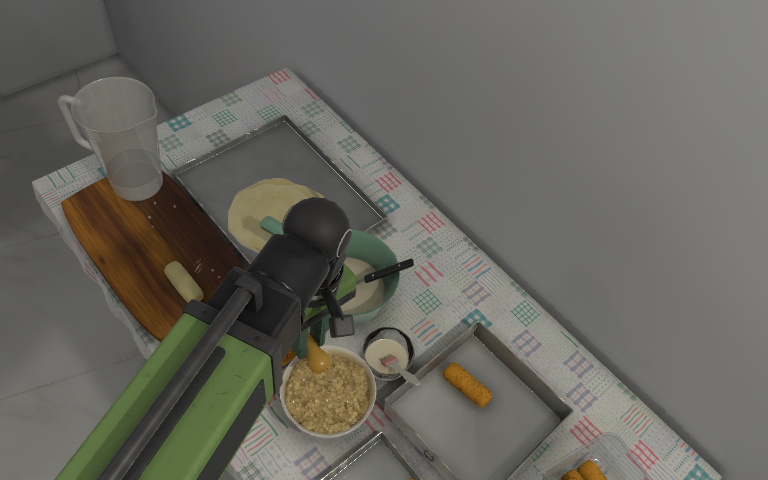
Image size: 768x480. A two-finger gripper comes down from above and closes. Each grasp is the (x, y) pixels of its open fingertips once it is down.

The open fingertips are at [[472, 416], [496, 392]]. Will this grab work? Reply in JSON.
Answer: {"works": true}

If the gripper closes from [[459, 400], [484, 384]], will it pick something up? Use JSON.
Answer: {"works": true}

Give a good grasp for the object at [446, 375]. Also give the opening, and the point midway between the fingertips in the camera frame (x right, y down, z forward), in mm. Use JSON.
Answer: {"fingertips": [[456, 403], [481, 378]], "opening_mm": 62, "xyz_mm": [138, 244, 1050]}

